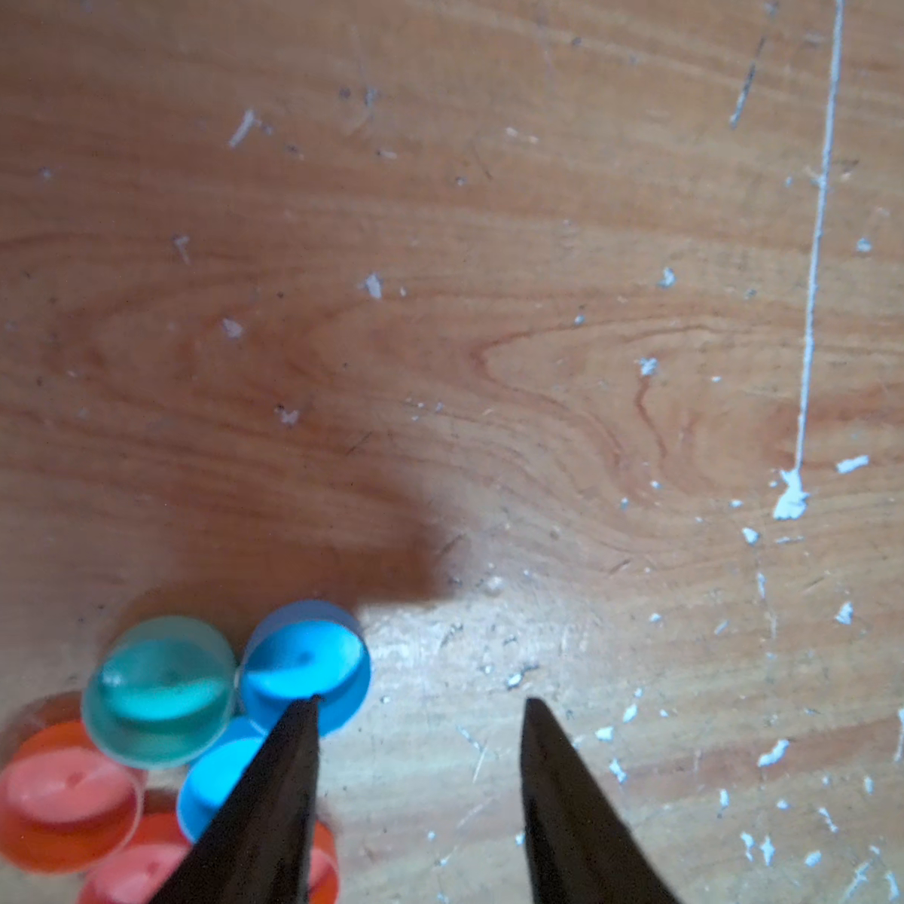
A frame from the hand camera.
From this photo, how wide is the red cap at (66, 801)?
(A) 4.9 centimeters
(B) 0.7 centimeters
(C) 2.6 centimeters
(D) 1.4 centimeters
C
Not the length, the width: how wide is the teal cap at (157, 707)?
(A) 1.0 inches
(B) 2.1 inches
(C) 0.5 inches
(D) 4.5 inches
A
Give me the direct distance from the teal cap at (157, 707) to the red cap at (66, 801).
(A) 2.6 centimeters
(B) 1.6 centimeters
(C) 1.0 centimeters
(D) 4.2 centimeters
A
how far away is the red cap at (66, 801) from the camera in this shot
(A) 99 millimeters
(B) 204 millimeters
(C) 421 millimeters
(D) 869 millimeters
A
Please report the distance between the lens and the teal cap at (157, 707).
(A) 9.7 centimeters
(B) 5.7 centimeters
A
